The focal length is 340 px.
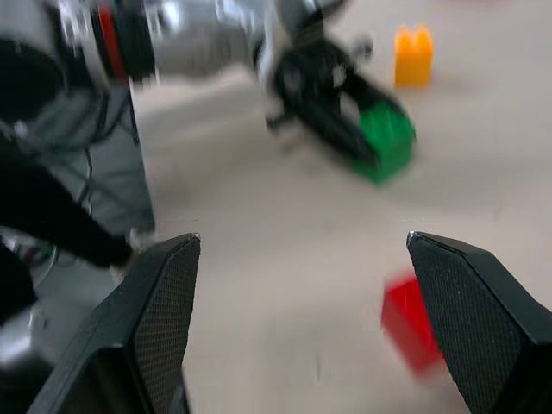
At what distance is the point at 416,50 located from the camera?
0.299m

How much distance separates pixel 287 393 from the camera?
154mm

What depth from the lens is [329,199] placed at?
236 mm

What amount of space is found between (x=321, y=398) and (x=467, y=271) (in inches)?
4.22

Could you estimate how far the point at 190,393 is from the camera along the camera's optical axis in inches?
6.19

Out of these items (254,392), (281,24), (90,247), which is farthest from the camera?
(90,247)

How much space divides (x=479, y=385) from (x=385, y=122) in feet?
0.643

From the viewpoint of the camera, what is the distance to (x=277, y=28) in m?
0.237

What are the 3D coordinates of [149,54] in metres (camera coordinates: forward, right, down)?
(0.272, -0.099, -0.121)

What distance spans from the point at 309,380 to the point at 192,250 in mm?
101

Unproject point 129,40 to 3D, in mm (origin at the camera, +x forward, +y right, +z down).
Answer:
(262, -110, -127)

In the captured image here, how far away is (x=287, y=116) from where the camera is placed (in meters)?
0.266

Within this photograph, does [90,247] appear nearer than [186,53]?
No

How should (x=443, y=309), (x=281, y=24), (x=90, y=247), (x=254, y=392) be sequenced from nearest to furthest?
(x=443, y=309), (x=254, y=392), (x=281, y=24), (x=90, y=247)

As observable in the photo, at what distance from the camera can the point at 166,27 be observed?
0.868ft

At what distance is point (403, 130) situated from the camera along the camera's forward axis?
0.232 m

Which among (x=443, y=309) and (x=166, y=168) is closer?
(x=443, y=309)

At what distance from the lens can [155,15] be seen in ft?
0.865

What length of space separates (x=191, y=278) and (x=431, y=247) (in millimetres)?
64

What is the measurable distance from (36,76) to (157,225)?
0.435 ft

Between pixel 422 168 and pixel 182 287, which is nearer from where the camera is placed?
pixel 182 287

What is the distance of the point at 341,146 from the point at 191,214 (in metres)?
0.119

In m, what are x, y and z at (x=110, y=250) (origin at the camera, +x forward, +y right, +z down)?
(1.041, -0.496, 0.136)
